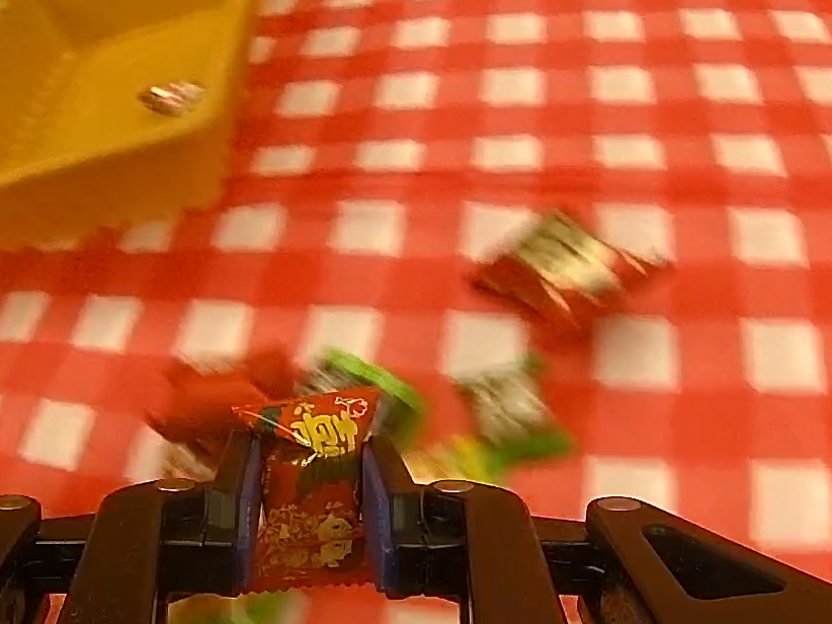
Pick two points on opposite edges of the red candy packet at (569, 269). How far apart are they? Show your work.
True span ≈ 3.4 cm
Edges: (544, 320), (588, 232)
Apparent span = √((588 - 544)² + (320 - 232)²) = 98 px
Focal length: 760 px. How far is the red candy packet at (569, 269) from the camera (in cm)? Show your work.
Distance = focal length · true span / apparent span = 760 · 3.4 / 98 = 26.4 cm
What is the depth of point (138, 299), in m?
0.34
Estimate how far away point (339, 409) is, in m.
0.14
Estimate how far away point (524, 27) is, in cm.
40.1
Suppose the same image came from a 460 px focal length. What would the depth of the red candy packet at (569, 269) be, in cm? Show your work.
Distance = focal length · true span / apparent span = 460 · 3.4 / 98 = 16.0 cm
